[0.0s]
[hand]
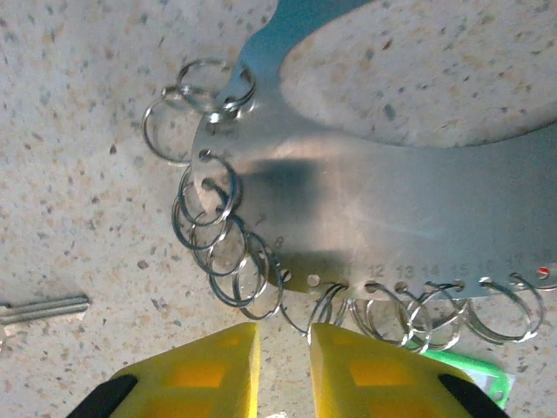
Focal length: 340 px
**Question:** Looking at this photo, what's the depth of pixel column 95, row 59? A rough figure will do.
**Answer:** ~11 cm

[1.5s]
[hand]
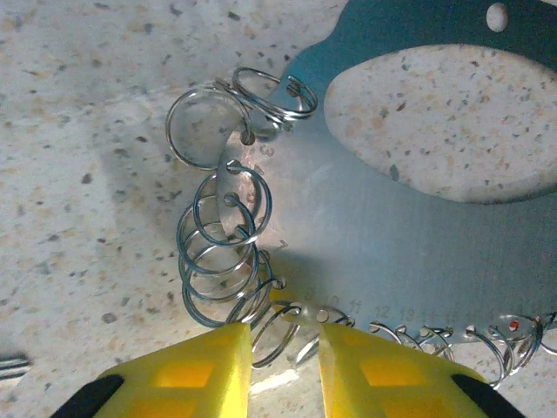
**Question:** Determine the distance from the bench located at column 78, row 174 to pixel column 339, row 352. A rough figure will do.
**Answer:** ~8 cm

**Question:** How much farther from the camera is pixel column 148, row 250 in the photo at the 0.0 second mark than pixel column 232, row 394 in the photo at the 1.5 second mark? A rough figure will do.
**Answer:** 5 cm

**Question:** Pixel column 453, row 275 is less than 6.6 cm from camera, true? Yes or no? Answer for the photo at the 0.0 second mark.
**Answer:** No

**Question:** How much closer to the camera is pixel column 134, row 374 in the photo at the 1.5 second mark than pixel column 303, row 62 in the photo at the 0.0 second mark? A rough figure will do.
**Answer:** 4 cm

